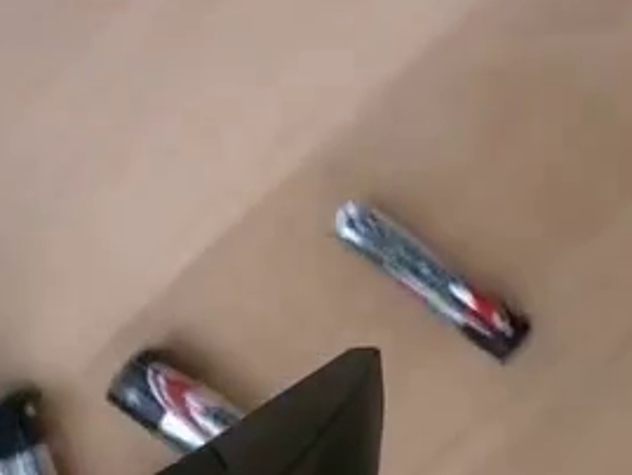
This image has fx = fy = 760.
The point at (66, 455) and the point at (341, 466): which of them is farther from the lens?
the point at (66, 455)
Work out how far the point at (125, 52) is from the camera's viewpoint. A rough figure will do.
15 centimetres
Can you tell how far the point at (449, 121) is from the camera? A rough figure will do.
14 centimetres
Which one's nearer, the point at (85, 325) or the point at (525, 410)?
the point at (525, 410)
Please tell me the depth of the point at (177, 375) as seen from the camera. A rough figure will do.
16 centimetres
